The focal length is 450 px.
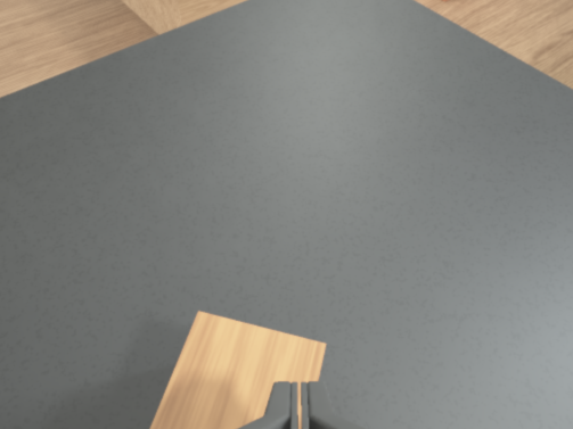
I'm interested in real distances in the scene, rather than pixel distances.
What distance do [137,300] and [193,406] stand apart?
0.351ft

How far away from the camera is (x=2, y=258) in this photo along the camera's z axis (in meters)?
0.29

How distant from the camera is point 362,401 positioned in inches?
9.41

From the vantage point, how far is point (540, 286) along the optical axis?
0.28m

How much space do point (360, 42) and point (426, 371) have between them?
0.31 metres

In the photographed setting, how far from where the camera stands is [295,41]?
42.7 cm

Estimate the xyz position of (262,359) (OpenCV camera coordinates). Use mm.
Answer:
(-10, 61, 193)

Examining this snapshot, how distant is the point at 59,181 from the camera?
1.068ft

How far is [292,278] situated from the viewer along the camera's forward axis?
11.07 inches

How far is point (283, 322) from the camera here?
264 millimetres

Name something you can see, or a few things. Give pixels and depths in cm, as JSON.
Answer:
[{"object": "block", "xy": [224, 385], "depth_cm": 18.7}]

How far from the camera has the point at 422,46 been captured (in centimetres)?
42.5

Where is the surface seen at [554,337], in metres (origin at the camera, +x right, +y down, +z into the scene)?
(0.155, 0.071, 0.259)
